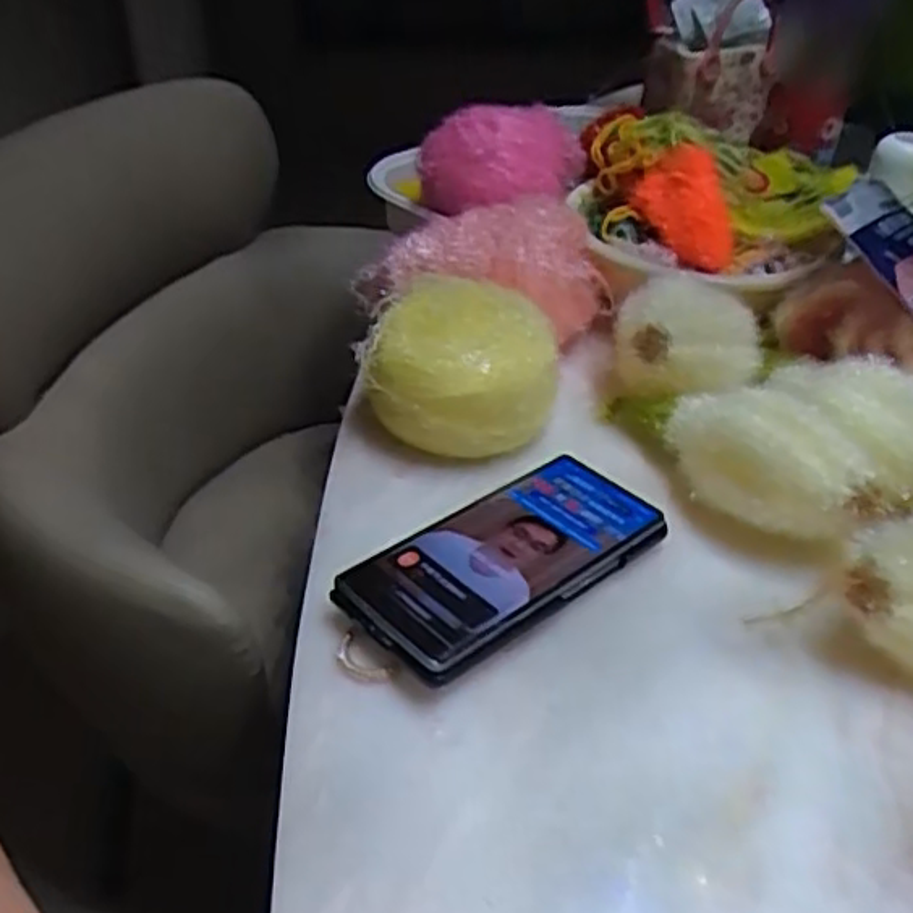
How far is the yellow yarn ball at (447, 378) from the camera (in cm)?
53.2
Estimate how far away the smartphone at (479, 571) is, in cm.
44.3
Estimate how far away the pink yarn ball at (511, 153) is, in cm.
70.6
